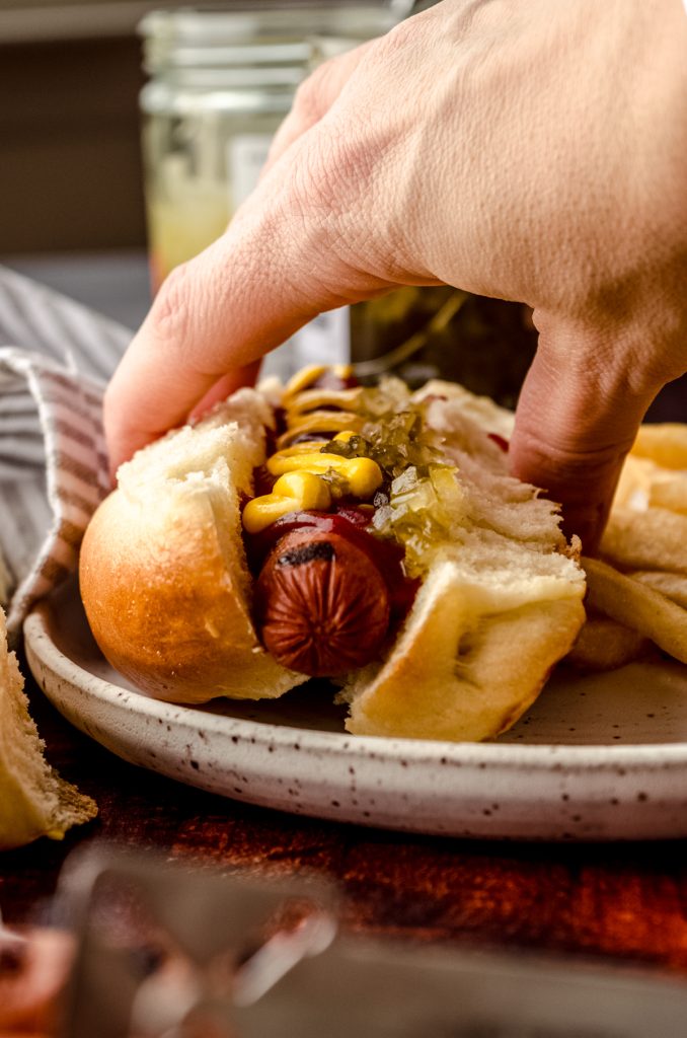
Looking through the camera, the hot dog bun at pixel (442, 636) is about 284 millimeters away.
